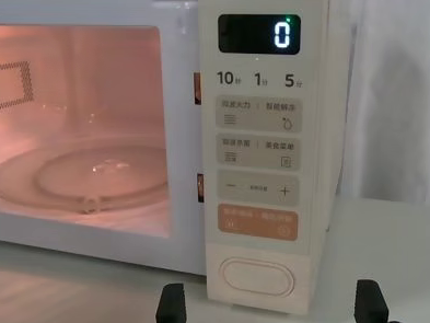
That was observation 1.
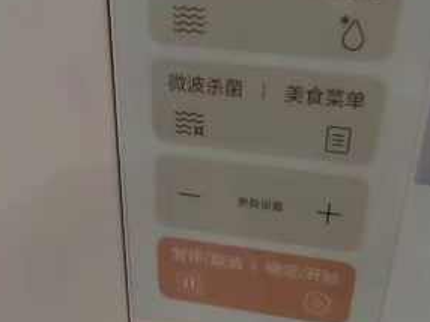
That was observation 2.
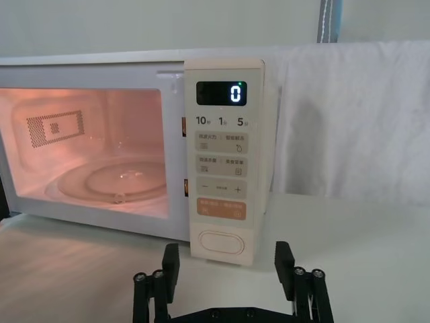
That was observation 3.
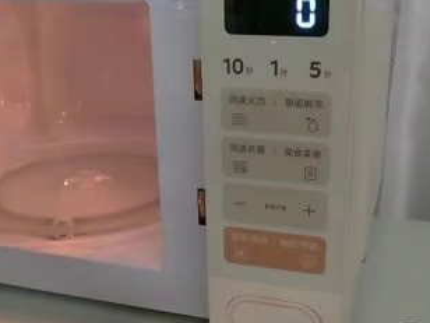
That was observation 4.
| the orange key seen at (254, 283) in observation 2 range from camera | 17.7 cm |
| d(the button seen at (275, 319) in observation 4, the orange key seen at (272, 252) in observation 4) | 4.5 cm |
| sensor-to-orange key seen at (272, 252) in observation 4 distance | 31.3 cm |
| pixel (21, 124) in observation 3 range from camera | 46.1 cm |
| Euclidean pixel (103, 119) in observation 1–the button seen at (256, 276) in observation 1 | 43.6 cm |
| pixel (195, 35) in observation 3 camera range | 79.8 cm |
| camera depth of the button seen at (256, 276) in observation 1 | 33.0 cm |
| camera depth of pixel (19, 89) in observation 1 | 60.2 cm |
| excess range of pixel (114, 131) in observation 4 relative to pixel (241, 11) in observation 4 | 39.2 cm |
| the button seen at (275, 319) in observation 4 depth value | 32.7 cm |
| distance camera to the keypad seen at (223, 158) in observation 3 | 29.4 cm |
